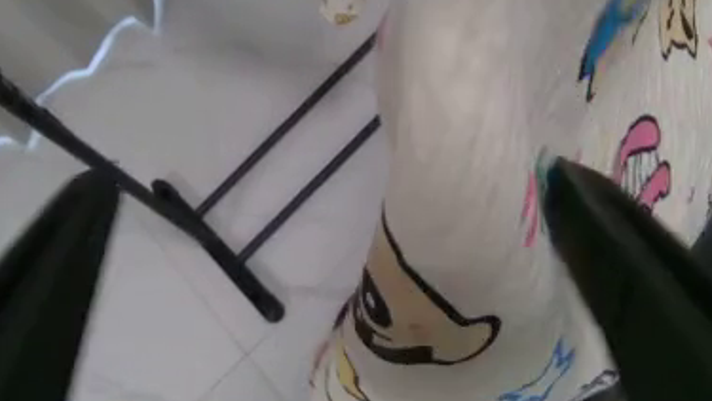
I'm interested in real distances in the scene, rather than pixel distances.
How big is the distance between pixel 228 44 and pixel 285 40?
0.445 feet

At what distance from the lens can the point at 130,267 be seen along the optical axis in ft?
3.873

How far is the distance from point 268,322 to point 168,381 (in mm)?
215

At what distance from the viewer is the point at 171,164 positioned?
4.119 feet

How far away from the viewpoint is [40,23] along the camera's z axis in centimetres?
126.7

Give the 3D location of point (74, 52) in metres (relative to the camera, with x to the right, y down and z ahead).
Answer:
(-0.660, -0.349, 1.366)

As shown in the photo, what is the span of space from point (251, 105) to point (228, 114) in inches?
2.07

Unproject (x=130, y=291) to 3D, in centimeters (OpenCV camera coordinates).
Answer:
(-44.4, 18.0, 115.9)

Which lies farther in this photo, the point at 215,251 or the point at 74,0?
the point at 74,0

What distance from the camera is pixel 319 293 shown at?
1089 mm

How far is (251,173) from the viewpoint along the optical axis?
1.206 metres

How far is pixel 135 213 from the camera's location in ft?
4.008

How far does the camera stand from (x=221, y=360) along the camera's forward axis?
1.077 metres

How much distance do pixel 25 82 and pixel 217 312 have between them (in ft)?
2.410

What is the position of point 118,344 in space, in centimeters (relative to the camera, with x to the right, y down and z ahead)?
(-45.3, 27.7, 112.2)

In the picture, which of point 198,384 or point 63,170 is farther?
point 63,170

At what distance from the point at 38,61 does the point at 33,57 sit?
0.018m

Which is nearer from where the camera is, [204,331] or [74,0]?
[204,331]

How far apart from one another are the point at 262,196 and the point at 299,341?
11.43 inches

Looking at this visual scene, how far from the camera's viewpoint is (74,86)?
1389mm

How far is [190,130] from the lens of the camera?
1279mm
